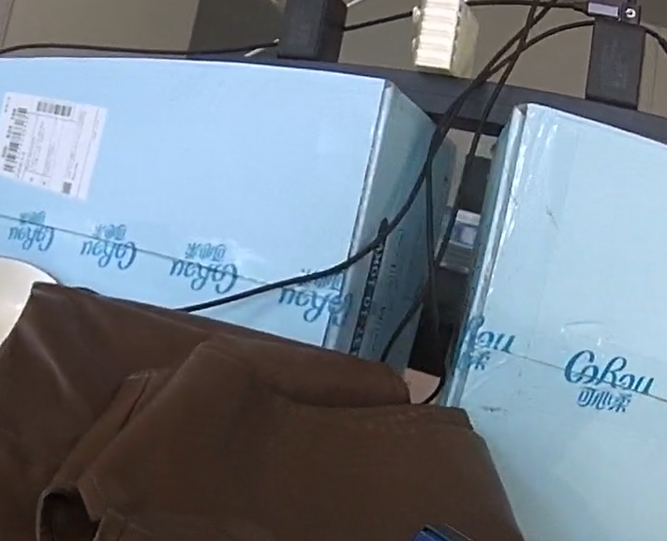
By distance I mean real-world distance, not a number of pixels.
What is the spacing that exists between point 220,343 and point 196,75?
0.220 m

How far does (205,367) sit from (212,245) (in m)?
0.168

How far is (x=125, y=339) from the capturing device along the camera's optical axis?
1.061 feet

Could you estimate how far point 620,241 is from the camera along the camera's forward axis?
0.369 metres

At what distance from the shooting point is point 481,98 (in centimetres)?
46.4

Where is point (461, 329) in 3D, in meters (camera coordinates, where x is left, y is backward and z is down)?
(-0.073, -0.394, 0.032)

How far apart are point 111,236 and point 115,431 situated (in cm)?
26.2

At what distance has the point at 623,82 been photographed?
433mm

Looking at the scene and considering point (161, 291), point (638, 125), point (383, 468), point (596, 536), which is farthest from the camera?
point (161, 291)

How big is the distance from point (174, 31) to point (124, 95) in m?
2.907

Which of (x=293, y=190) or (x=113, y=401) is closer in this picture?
(x=113, y=401)

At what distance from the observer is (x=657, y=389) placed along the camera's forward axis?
365mm

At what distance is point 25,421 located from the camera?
25.4cm

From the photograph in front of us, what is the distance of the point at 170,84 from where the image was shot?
471mm

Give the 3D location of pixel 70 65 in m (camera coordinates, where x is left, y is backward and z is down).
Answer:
(0.200, -0.513, -0.169)

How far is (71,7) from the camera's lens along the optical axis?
97.49 inches

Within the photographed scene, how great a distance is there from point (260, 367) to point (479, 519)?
12.3 cm

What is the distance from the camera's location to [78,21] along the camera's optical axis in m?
2.531

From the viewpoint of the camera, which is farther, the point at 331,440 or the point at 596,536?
the point at 596,536

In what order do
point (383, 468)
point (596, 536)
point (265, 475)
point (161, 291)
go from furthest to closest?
point (161, 291) > point (596, 536) > point (383, 468) > point (265, 475)

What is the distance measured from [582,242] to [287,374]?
17.9cm

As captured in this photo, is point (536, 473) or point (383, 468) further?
point (536, 473)

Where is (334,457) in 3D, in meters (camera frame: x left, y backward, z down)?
(-0.002, -0.301, 0.082)
